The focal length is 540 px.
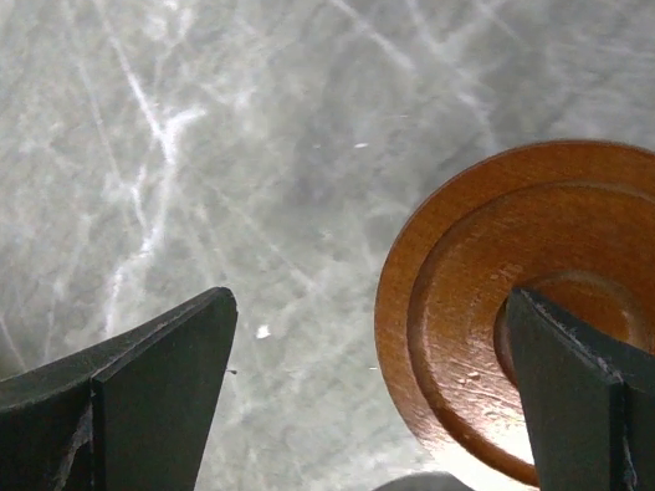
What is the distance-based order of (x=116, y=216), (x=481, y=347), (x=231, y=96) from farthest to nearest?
(x=116, y=216), (x=231, y=96), (x=481, y=347)

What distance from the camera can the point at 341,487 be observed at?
0.195 metres

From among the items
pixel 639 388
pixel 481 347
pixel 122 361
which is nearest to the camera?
pixel 639 388

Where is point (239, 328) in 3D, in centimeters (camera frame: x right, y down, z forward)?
(-3.1, 3.0, 19.8)

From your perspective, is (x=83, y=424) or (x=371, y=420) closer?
(x=83, y=424)

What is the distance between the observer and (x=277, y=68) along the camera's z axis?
168 millimetres

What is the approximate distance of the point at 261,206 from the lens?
0.182 metres

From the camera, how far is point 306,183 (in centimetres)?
17.3

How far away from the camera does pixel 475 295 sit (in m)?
0.150

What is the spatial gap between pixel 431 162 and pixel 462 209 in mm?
18

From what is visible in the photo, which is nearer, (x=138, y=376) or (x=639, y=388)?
(x=639, y=388)

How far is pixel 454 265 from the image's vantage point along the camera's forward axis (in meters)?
0.150

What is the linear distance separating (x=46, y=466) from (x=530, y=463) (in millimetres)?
132

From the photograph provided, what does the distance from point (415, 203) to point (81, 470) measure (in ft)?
0.354

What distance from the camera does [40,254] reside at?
0.766 ft

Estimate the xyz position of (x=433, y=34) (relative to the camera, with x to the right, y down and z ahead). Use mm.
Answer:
(29, -59, 145)

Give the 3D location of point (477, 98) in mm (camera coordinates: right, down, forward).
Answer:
(42, -40, 144)

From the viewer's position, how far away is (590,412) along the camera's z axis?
84mm

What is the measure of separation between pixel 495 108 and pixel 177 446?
113mm

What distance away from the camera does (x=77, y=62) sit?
20.2cm

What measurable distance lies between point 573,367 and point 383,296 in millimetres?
74

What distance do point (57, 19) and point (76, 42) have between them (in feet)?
0.037

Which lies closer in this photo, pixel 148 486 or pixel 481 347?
pixel 148 486
